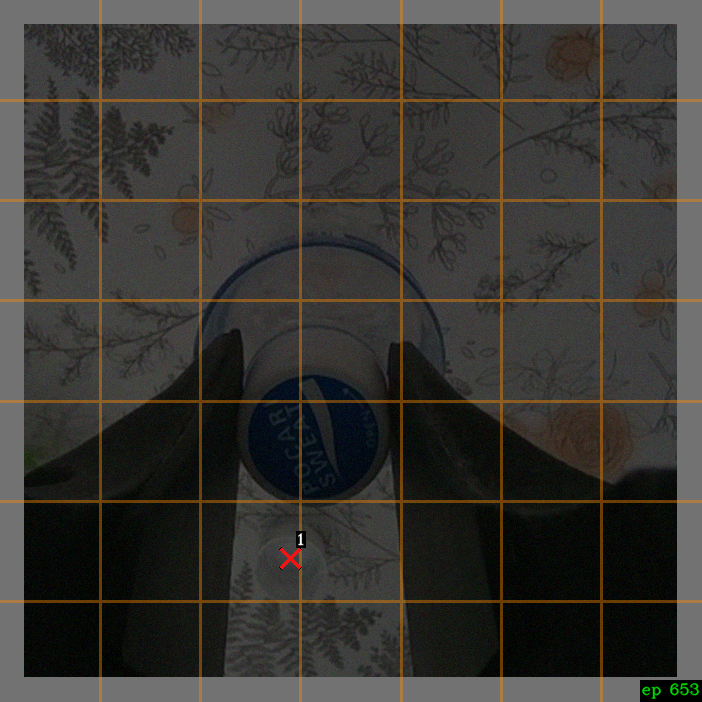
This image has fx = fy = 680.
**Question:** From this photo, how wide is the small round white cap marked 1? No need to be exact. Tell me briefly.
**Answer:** The small round white cap marked 1 measures 3 cm across.

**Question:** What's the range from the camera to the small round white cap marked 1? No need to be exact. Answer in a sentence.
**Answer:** The photo places the small round white cap marked 1 at a depth of 30 cm.

